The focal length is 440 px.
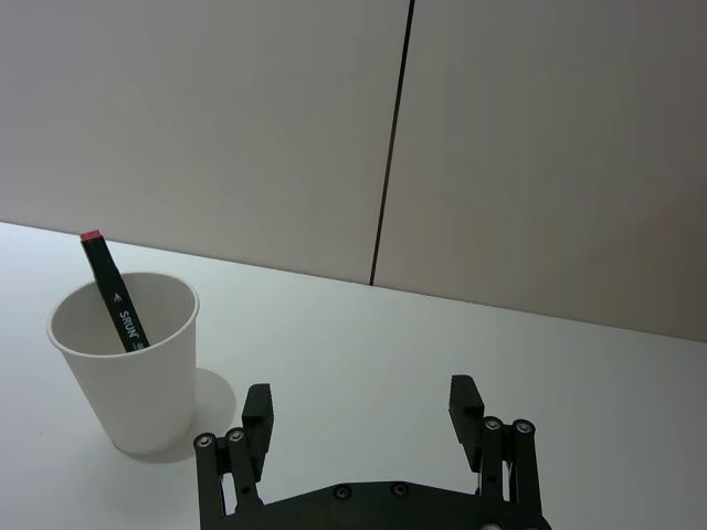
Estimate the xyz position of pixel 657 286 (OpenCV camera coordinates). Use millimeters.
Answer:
(338, 23, 475)

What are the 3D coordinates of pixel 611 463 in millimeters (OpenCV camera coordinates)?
(222, 169, 367)

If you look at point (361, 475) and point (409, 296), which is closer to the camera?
point (361, 475)

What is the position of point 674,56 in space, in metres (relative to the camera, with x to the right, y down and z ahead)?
(0.269, -0.174, 0.359)

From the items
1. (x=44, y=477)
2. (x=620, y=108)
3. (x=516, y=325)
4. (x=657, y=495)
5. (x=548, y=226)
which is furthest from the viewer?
(x=516, y=325)

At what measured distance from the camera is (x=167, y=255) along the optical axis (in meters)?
0.544

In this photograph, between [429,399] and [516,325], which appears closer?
[429,399]

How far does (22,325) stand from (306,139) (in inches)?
13.19

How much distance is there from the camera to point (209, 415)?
1.177 feet

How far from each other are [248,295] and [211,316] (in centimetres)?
5.0

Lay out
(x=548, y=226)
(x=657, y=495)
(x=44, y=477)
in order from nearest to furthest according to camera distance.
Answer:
(x=44, y=477), (x=657, y=495), (x=548, y=226)

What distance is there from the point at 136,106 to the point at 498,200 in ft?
1.290

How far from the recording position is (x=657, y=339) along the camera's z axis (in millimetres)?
504

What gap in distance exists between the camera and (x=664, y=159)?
0.403 metres

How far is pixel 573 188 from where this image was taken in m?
0.432

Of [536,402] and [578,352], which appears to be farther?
[578,352]

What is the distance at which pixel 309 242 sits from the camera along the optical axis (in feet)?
1.691

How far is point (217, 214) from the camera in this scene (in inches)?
20.26

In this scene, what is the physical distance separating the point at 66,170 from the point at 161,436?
0.367 metres

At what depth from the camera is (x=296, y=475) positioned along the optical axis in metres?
0.325

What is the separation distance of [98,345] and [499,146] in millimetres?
386

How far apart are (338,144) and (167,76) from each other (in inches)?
7.27

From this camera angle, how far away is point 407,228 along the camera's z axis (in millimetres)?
486
